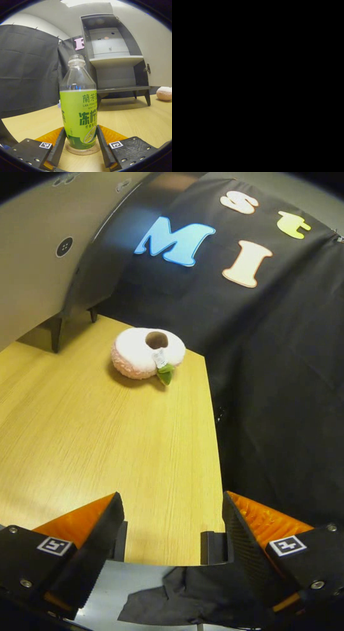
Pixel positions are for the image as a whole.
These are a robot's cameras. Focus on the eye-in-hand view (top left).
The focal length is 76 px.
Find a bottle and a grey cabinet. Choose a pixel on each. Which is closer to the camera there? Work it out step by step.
Bottle: pixel (78, 112), depth: about 9.7 cm
Grey cabinet: pixel (115, 59), depth: about 37.4 cm
Compare the depths: 9.7 < 37.4
Answer: bottle
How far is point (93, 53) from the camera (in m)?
0.627
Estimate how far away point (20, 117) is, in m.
0.294
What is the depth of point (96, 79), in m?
0.605
